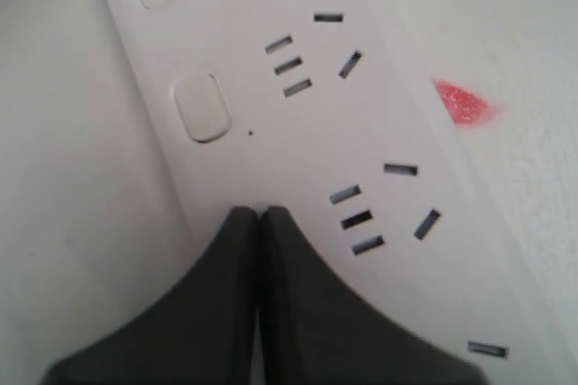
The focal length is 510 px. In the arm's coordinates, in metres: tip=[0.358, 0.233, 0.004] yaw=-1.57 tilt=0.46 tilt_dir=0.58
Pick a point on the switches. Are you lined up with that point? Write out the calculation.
Switches: at (203, 107)
Spot straight below the gripper: (276, 256)
Offset right in the picture ≈ -0.017 m
Offset up in the picture ≈ 0.040 m
Picture right, in the arm's axes = (cos(yaw), sin(yaw)) = (cos(-1.57), sin(-1.57)) = (0.001, -1.000)
Picture up, in the arm's axes = (-sin(yaw), cos(yaw)) = (1.000, 0.001)
Move = offset right × picture right + offset up × picture up = -0.017 × (0.001, -1.000) + 0.040 × (1.000, 0.001) = (0.040, 0.017) m
New position = tip + move = (0.358, 0.233) + (0.040, 0.017) = (0.398, 0.250) m
Length of the move = √(0.040² + 0.017²) = 0.043 m
Lined up (within 0.02 m)? 0.043 ≥ 0.02, so no
